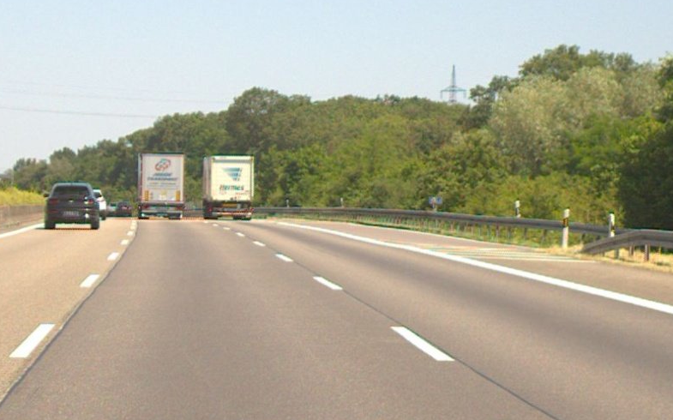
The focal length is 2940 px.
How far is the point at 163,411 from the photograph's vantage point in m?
19.0

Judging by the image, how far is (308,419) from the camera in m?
18.3

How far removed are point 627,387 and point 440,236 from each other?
182 feet

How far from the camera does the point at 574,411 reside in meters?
19.6

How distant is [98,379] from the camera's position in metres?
21.8

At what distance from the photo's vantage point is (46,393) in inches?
801

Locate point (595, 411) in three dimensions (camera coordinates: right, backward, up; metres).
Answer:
(1.72, -19.61, -1.33)

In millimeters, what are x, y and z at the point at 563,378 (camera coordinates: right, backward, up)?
(1739, -22559, -1283)

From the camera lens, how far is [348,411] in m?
19.3

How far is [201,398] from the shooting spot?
65.4 ft

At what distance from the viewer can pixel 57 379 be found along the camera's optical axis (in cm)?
2170

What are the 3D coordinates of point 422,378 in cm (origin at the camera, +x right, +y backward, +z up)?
(65, -2234, -127)

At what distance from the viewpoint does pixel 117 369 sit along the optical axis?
2297 cm

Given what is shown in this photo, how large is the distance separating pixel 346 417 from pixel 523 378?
12.8 ft
